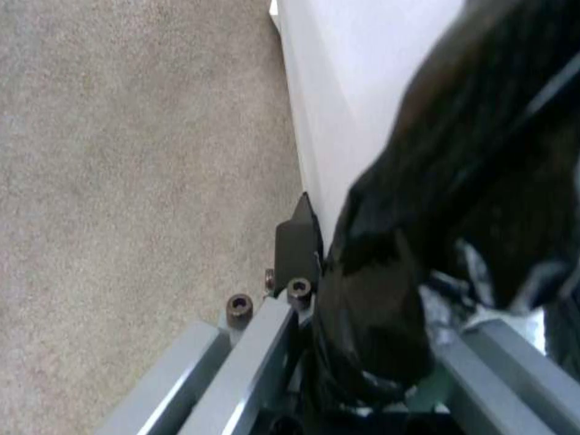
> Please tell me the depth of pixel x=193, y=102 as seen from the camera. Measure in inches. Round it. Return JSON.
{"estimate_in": 13}
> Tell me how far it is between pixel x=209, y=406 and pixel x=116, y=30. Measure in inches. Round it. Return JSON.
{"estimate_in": 13}
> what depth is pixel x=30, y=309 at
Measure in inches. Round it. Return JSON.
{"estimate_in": 10}
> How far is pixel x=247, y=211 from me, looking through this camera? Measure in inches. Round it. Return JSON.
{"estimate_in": 15}
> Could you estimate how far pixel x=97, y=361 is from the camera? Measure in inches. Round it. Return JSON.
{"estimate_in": 11}
